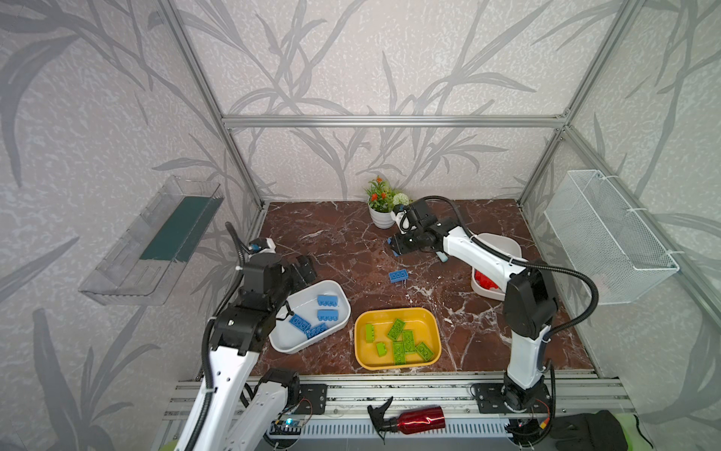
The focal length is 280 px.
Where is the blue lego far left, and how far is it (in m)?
(310, 330), 0.857 m
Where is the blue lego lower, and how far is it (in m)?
(324, 314), 0.916 m
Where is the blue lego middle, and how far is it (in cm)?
(323, 300), 90.7 cm
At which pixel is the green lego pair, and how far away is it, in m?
(407, 345), 0.821 m
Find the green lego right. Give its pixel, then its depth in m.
(395, 332), 0.845 m
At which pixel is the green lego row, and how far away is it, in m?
(381, 350), 0.806 m
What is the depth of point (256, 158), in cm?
109.4
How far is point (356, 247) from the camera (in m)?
1.084
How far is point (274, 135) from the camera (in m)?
1.019
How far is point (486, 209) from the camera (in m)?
1.207
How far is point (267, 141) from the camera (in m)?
1.037
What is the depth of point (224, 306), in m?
0.496
